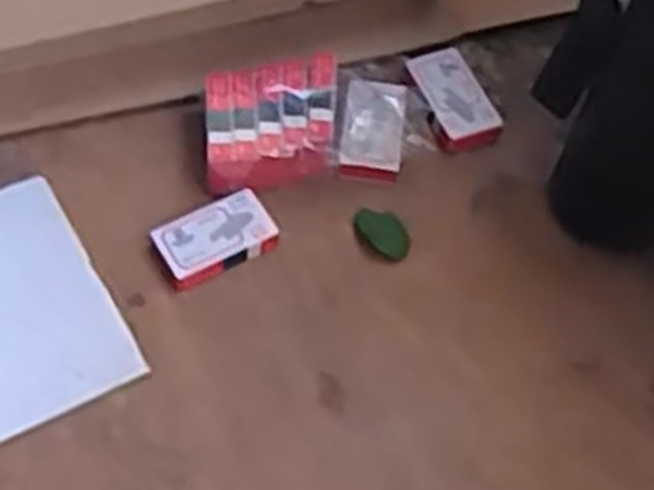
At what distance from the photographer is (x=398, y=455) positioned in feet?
1.984

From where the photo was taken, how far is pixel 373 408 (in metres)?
0.619

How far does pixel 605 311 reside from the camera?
65.8 centimetres

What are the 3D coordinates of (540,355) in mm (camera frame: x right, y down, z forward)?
(119, 62, 640)

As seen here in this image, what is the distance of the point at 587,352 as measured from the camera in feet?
2.113

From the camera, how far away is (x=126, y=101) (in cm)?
68.9

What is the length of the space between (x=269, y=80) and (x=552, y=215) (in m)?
0.191

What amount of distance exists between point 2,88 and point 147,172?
102mm

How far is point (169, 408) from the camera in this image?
23.71 inches

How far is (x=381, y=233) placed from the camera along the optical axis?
674 mm

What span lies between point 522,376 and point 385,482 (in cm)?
10.2

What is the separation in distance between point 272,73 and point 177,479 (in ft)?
0.838

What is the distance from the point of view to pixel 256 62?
2.327 ft

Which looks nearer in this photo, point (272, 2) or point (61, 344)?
point (61, 344)

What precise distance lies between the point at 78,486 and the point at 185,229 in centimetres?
16.2

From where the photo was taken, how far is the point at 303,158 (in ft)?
2.168

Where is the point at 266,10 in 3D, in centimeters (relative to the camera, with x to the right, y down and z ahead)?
(-3.8, -14.7, 69.0)

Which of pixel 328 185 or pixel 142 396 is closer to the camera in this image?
pixel 142 396

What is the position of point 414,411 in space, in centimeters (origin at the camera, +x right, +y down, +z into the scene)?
(4.8, 9.2, 61.9)

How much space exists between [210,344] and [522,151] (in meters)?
0.236
